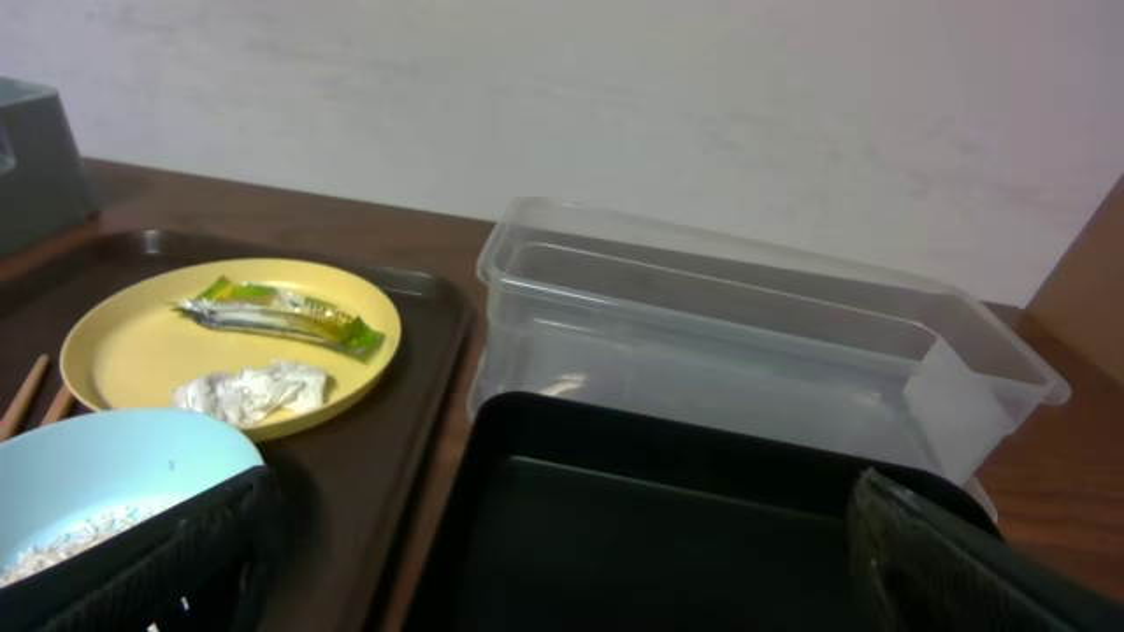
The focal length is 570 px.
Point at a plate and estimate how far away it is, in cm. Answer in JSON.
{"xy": [137, 350], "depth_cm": 34.1}
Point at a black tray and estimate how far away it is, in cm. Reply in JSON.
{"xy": [634, 520], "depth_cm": 30.1}
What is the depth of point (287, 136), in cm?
57.2
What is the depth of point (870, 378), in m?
0.301
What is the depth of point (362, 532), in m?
0.270
